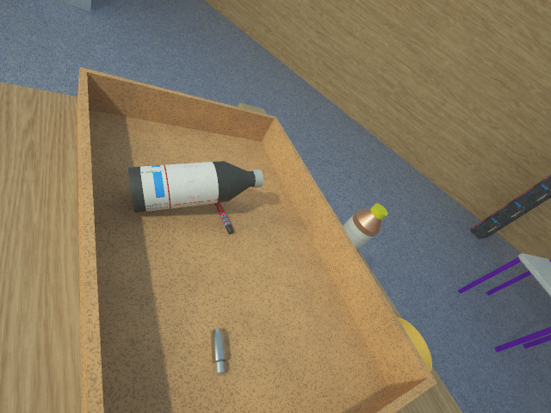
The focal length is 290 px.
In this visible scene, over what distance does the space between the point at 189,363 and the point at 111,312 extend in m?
0.11

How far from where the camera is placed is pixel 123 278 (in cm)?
36.2

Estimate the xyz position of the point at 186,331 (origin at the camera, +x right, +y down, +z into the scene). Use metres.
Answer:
(-0.109, 0.153, 0.356)

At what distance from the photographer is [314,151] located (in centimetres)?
239.2

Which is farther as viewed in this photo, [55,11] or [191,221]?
[55,11]

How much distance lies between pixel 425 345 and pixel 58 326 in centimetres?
54.2

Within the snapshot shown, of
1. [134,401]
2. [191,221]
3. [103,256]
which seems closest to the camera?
[134,401]

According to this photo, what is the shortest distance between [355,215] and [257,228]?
0.20 m

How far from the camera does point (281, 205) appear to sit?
24.10 inches

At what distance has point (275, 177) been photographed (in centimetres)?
66.9

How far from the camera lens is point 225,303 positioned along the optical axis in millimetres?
406

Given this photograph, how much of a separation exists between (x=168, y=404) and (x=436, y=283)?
2.06 m

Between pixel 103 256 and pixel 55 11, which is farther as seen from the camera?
pixel 55 11

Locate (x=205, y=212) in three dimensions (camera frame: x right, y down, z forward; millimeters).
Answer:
(-120, 11, 497)

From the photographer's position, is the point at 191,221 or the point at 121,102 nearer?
the point at 191,221

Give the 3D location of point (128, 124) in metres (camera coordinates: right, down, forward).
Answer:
(-0.277, -0.155, 0.551)

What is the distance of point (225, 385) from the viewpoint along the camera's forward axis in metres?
0.34

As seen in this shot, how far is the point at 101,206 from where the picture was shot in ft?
1.35

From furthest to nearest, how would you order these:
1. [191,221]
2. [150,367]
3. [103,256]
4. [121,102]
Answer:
[121,102]
[191,221]
[103,256]
[150,367]

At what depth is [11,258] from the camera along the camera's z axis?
322 millimetres

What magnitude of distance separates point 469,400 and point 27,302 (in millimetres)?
1827

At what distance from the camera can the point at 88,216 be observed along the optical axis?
31.6 centimetres

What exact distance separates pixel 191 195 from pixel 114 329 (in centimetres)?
18.9
